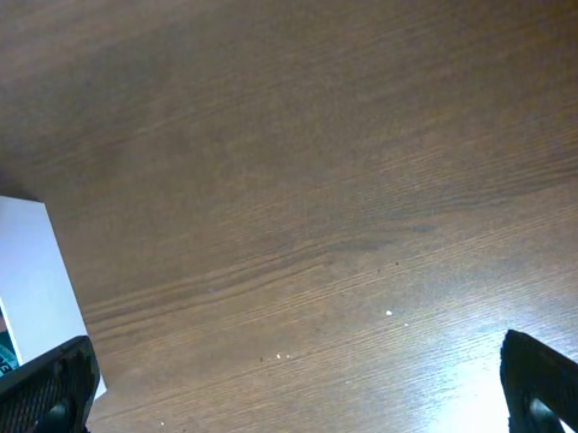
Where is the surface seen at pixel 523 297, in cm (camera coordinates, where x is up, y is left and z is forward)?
(-7.3, -21.2, 35.4)

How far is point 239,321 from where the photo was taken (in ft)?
1.178

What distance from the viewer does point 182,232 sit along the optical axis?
367mm

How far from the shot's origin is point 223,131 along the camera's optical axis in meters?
0.374

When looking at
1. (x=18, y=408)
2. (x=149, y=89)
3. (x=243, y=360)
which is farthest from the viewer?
(x=149, y=89)

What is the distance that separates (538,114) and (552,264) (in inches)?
5.49

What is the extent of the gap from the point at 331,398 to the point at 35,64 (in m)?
0.433

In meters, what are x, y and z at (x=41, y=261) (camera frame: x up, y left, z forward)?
(-0.040, 0.217, 0.338)

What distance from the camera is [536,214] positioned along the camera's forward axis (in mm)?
359

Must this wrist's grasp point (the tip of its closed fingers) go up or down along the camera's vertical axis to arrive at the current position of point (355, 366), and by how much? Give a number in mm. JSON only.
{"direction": "down", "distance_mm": 101}

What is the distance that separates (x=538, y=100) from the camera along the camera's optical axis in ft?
1.206

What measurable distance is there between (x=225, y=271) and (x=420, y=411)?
216 mm

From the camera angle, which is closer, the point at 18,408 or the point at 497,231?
the point at 18,408

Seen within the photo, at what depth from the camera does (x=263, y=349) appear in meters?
0.357

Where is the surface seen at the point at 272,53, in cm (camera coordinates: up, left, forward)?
(15.9, 1.6, 37.8)

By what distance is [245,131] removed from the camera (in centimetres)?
37.3

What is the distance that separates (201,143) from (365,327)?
0.755ft

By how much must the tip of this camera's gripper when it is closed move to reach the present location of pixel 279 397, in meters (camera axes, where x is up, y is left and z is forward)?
(-0.129, 0.007, 0.258)

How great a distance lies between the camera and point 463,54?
0.373 meters

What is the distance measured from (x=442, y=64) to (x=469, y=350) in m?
0.268

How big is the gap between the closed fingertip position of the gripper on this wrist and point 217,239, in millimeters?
279

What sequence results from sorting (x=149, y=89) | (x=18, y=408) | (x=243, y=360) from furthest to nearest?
(x=149, y=89), (x=243, y=360), (x=18, y=408)

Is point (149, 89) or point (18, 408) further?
point (149, 89)

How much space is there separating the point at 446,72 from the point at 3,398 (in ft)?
1.321

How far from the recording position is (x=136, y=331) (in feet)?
1.185

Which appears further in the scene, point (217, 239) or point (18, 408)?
point (217, 239)

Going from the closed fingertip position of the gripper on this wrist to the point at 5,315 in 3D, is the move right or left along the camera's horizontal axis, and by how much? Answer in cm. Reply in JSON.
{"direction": "left", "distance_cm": 20.1}
